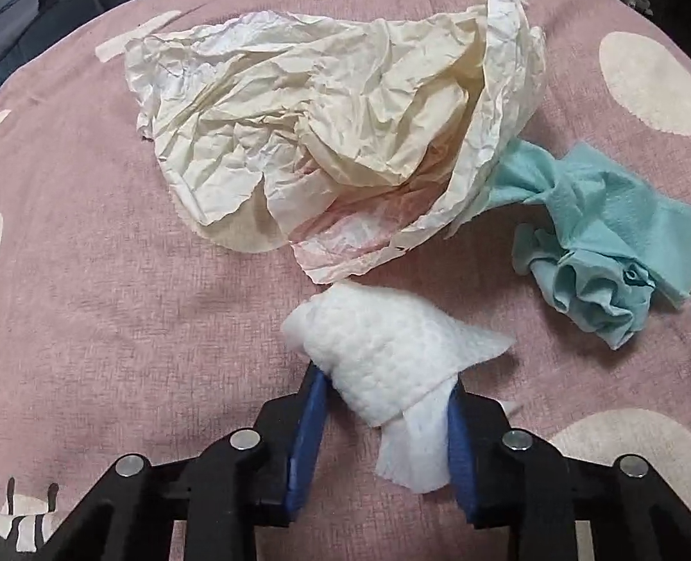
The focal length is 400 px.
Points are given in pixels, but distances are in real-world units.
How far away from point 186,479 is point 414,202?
9.8 centimetres

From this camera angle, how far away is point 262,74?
136 mm

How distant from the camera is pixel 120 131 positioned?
161 mm

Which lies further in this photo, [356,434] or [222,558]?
[356,434]

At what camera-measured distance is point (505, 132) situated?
10.5 centimetres

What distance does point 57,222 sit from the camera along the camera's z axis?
149 millimetres

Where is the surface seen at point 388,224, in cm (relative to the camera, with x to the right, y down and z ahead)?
(1.4, -1.8, 12.3)

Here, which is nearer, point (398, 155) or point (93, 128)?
point (398, 155)

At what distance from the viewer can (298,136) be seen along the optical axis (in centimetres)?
12.7

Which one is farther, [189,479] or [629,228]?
[629,228]

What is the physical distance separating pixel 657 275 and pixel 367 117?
106 millimetres

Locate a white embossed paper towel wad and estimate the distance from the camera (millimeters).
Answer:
(392, 350), 106 millimeters

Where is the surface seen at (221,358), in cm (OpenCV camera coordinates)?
(-4.1, 2.6, 12.4)

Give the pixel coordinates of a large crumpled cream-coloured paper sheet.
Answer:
(337, 125)

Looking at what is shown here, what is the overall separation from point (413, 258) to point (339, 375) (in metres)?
0.055

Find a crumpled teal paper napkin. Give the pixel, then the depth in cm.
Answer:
(607, 247), 10.1 cm

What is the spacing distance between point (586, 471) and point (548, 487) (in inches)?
0.55

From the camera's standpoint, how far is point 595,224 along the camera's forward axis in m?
0.110

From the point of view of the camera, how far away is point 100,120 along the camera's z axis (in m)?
0.170

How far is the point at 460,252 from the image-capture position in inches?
5.54
